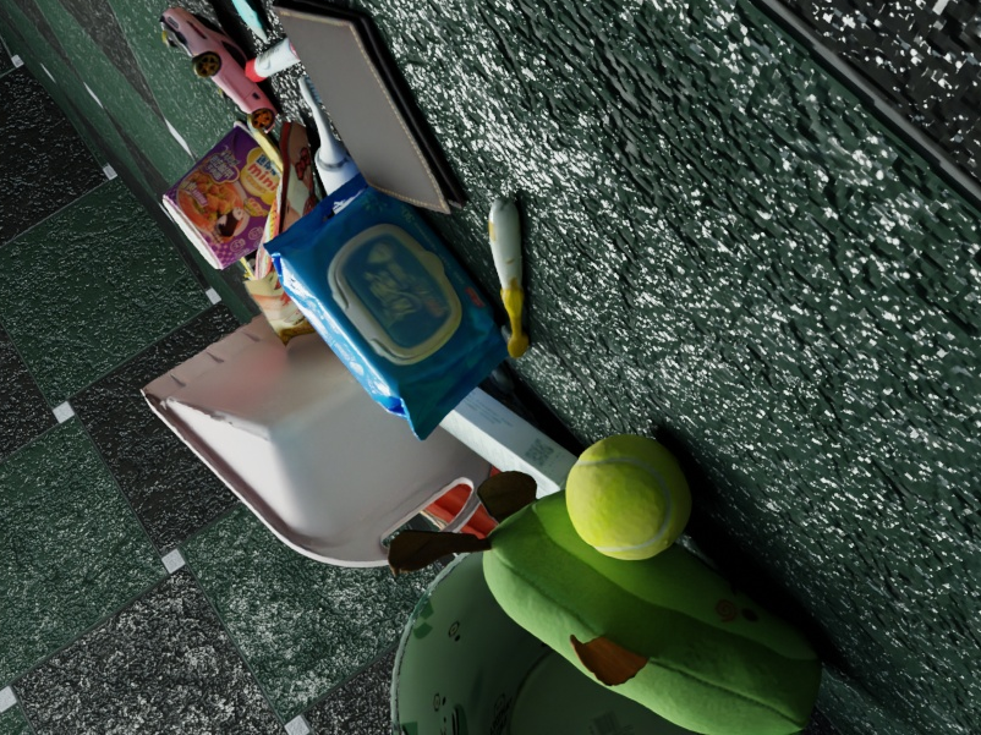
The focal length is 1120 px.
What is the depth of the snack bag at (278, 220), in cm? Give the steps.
Edge pixels: (283, 122), (279, 338)
Physical size ≈ 16.7 cm
Size in pixels = √((283 - 279)² + (338 - 122)²) = 216 px
Depth = focal length × physical size / size in pixels = 1120 × 16.7 / 216 = 86.6 cm
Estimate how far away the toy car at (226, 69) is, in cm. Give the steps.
Edge pixels: (164, 11), (277, 115)
Physical size ≈ 11.1 cm
Size in pixels = √((277 - 164)² + (115 - 11)²) = 154 px
Depth = focal length × physical size / size in pixels = 1120 × 11.1 / 154 = 80.7 cm
